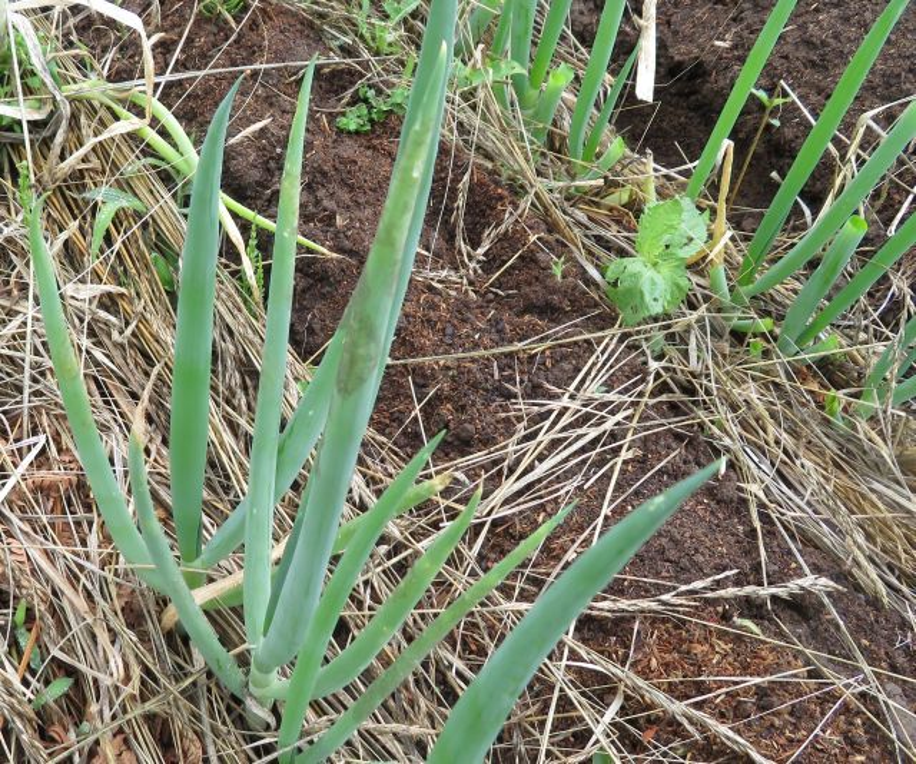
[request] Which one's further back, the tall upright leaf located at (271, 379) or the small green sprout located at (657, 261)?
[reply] The small green sprout
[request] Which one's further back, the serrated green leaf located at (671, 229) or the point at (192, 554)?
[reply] The serrated green leaf located at (671, 229)
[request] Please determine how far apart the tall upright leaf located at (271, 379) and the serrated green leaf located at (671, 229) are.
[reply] 40.1 cm
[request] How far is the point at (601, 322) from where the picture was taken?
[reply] 99.1 cm
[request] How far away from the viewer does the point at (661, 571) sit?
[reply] 86.9 cm
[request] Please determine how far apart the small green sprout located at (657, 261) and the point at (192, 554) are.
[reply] 39.4 cm
